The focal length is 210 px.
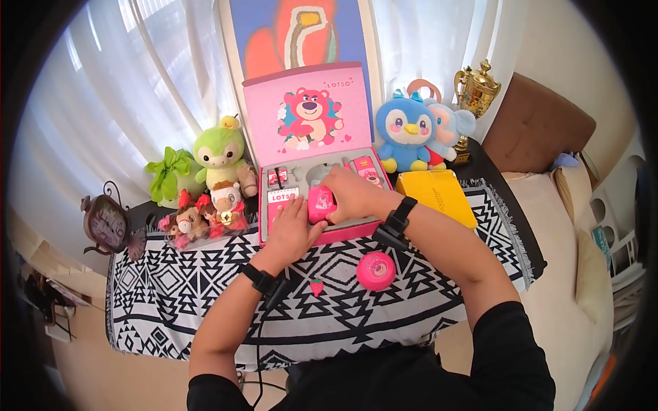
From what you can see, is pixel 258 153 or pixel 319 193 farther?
pixel 258 153

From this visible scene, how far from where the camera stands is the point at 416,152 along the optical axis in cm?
52.1

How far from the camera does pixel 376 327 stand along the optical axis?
386mm

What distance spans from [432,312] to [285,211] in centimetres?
39.7

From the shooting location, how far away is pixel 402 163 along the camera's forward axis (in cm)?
54.1

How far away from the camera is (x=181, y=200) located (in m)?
0.463

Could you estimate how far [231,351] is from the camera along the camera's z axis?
0.285 meters

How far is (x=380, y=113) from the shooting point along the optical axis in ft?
1.591

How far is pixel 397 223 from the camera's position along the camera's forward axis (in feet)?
1.088

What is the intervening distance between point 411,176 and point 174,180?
625 mm

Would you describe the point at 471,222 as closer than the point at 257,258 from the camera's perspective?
No

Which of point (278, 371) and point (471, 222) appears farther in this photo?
point (278, 371)

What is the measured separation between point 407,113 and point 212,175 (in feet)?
1.765

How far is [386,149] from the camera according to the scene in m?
0.529

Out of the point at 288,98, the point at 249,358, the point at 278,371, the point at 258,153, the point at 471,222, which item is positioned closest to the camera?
the point at 249,358

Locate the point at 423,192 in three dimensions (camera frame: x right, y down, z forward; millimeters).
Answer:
(228, -54, 473)

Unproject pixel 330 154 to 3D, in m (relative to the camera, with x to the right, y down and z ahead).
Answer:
(0.003, -0.163, 0.559)

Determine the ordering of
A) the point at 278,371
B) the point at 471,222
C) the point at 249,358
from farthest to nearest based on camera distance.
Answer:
the point at 278,371, the point at 471,222, the point at 249,358

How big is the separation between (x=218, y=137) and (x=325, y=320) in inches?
19.59

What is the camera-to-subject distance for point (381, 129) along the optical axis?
50.8 centimetres

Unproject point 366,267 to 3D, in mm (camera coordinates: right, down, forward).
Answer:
(74, 105, 403)

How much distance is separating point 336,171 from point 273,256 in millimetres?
206

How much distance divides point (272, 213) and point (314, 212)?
0.119m
